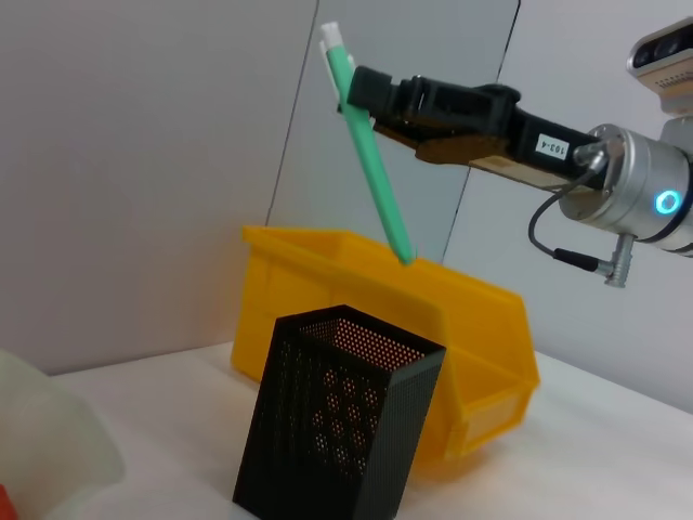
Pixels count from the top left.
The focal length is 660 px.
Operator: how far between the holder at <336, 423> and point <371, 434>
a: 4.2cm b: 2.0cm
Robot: b
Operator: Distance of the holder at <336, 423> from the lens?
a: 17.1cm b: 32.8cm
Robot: b
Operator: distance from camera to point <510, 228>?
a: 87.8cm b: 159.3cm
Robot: a
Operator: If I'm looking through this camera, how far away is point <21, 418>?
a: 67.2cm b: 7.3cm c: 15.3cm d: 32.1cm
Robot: d
